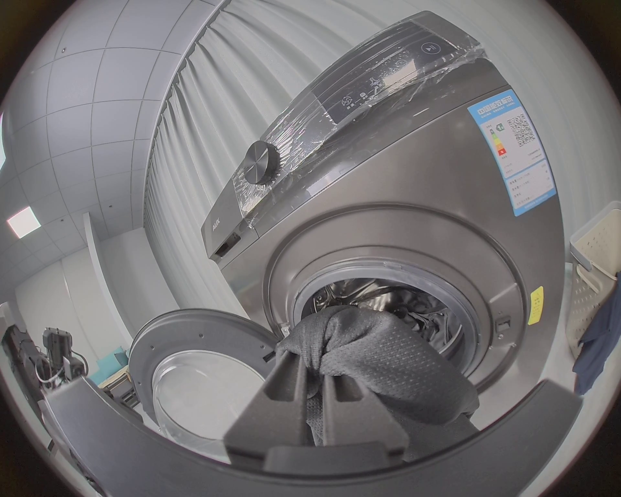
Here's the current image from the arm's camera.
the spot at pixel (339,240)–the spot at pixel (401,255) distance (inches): 3.1
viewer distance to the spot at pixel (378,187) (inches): 6.1
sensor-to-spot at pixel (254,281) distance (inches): 12.8
